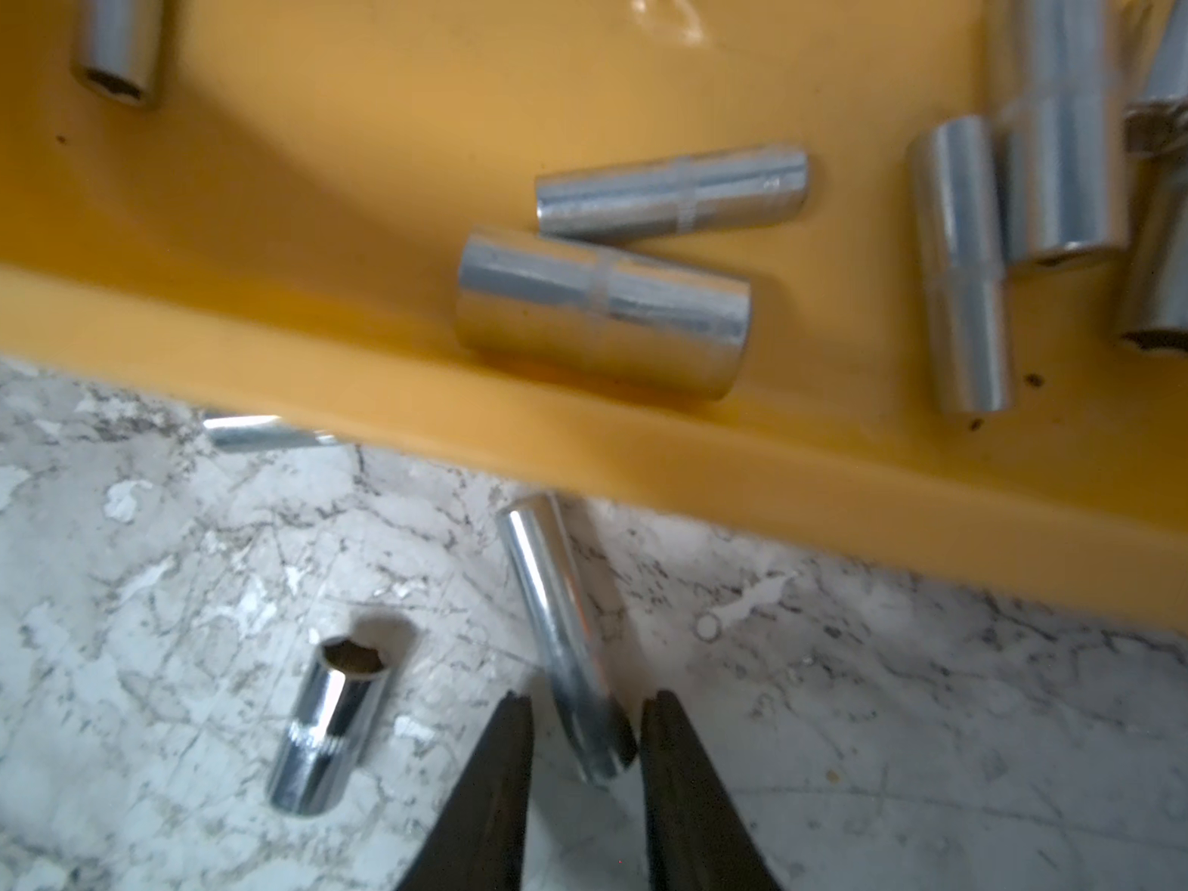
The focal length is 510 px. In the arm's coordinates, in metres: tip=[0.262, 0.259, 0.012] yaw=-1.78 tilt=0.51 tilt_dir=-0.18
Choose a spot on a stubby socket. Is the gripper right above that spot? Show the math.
Stubby socket: pixel (332, 722)
Spot straight below the gripper: (592, 732)
Gap right in the image ≈ -0.047 m
Gap up in the image ≈ 0.003 m
Image right, in the arm's axes = (cos(yaw), sin(yaw)) = (cos(-1.78), sin(-1.78)) = (-0.208, -0.978)
Image up, in the arm's axes = (-sin(yaw), cos(yaw)) = (0.978, -0.208)
Move = gap right · image right + gap up · image up = -0.047 · (-0.208, -0.978) + 0.003 · (0.978, -0.208) = (0.013, 0.045) m
Goal = tip + move = (0.262, 0.259) + (0.013, 0.045) = (0.275, 0.304) m
Length of the move = √(0.013² + 0.045²) = 0.047 m
Lined up (within 0.02 m)? 0.047 ≥ 0.02, so no
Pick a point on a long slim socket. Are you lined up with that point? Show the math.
Long slim socket: pixel (562, 628)
Spot straight below the gripper: (592, 732)
Gap right in the image ≈ -0.006 m
Gap up in the image ≈ 0.018 m
Image right, in the arm's axes = (cos(yaw), sin(yaw)) = (cos(-1.78), sin(-1.78)) = (-0.208, -0.978)
Image up, in the arm's axes = (-sin(yaw), cos(yaw)) = (0.978, -0.208)
Move = gap right · image right + gap up · image up = -0.006 · (-0.208, -0.978) + 0.018 · (0.978, -0.208) = (0.019, 0.002) m
Goal = tip + move = (0.262, 0.259) + (0.019, 0.002) = (0.281, 0.261) m
Length of the move = √(0.019² + 0.002²) = 0.019 m
Lined up (within 0.02 m)? 0.019 < 0.02, so yes
